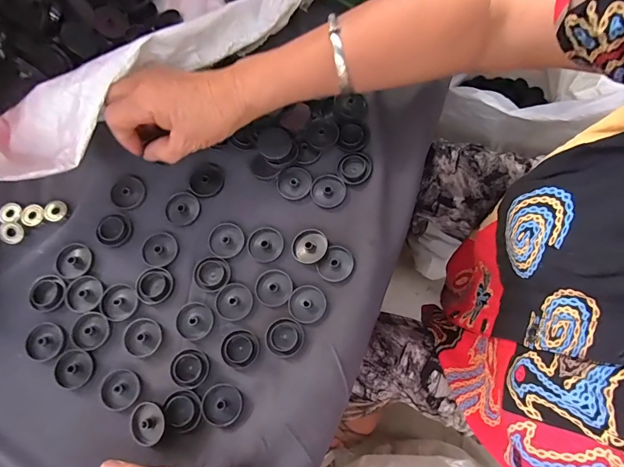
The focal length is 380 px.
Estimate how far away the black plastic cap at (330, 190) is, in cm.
36.7
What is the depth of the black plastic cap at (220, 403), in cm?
32.1
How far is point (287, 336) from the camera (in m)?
0.331
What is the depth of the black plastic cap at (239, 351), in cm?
33.2
